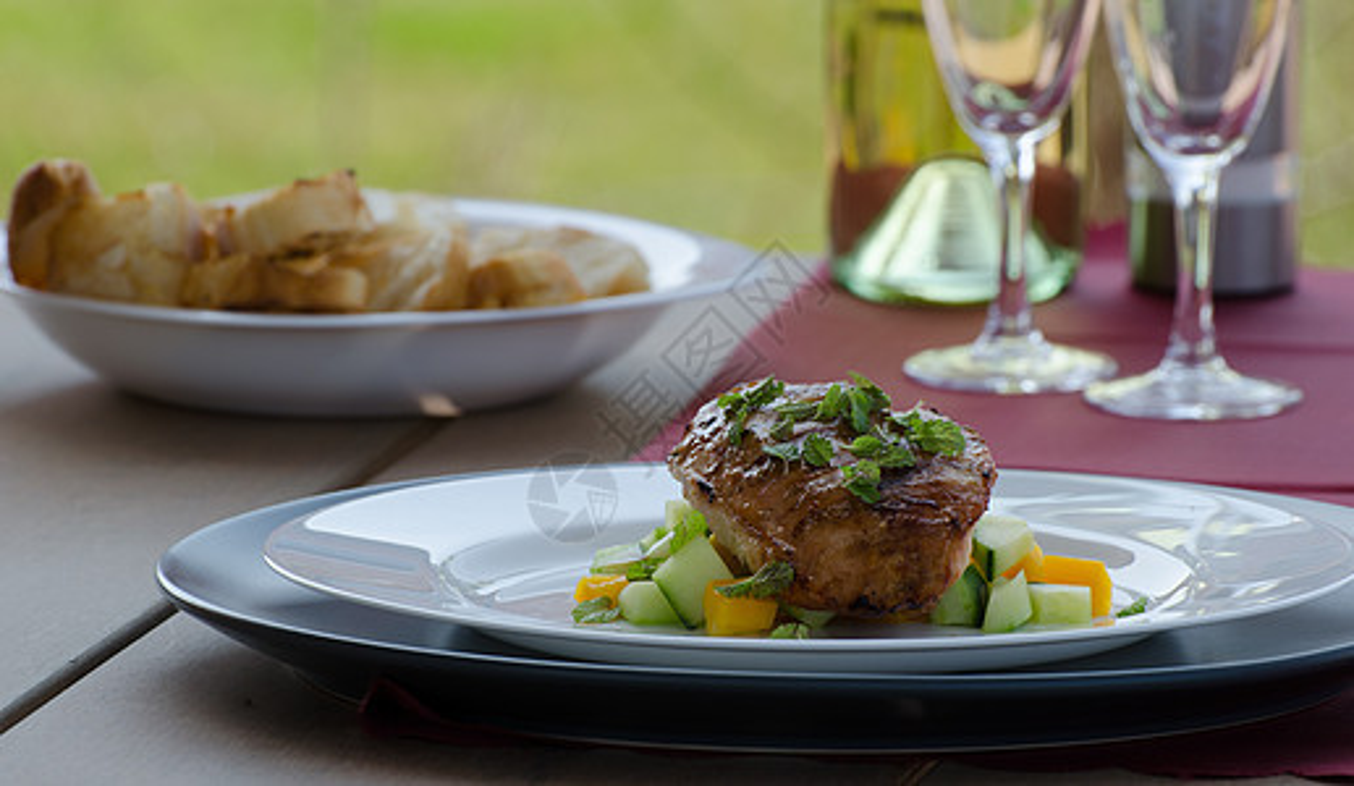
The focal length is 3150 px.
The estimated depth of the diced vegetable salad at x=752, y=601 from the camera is 68.7 cm.
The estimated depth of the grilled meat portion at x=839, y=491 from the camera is 68.8 cm.
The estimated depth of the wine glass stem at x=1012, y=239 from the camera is 116.5 cm.
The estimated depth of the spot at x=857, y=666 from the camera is 64.8 cm.
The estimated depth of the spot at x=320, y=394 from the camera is 102.4 cm.
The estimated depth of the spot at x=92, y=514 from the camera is 89.7 cm.
